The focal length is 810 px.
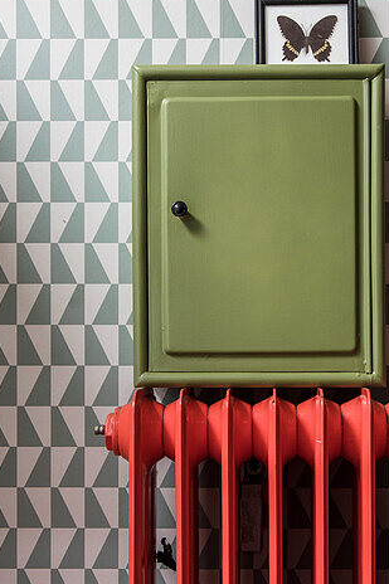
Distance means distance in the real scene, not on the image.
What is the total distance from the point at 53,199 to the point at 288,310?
1.32 ft

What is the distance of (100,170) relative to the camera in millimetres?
1136

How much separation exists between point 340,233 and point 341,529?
0.41 meters

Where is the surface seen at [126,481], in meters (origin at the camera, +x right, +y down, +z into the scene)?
(-0.09, 0.26, 1.10)

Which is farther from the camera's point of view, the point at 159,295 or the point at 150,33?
the point at 150,33

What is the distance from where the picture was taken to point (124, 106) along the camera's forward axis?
1.14 metres

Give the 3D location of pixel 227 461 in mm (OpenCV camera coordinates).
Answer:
(35, 182, 851)

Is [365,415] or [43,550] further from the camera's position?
[43,550]

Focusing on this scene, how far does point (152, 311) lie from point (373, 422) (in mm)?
277

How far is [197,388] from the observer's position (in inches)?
43.0

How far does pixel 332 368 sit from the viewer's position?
90 centimetres

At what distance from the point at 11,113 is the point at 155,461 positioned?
539 millimetres

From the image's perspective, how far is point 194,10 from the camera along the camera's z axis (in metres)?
1.14

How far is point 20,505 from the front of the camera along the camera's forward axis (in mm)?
1096

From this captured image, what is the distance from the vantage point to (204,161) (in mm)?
932

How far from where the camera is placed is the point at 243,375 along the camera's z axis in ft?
2.98

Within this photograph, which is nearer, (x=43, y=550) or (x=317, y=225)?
(x=317, y=225)

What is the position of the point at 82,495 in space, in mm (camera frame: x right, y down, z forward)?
(-152, 278, 1089)

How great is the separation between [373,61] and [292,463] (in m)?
0.56

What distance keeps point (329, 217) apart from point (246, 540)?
1.47 ft

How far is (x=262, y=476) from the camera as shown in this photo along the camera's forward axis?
106 cm
